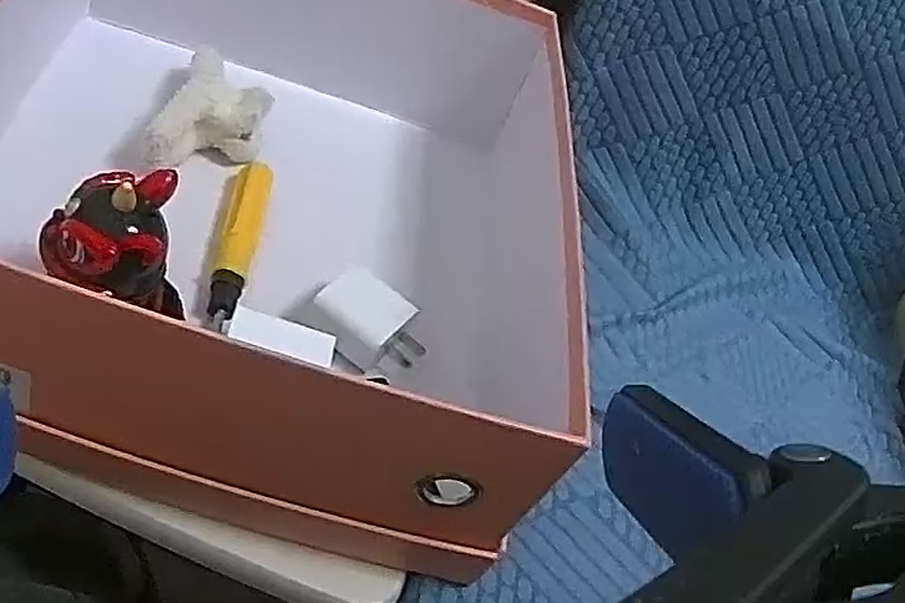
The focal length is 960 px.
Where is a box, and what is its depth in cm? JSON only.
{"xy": [414, 128], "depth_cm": 69.8}
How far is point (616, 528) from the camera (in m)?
0.51
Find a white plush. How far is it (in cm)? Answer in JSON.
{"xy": [213, 117], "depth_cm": 64.0}
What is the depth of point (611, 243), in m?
0.68
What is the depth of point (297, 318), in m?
0.56
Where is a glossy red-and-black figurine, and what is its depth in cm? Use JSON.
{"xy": [110, 241], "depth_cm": 46.2}
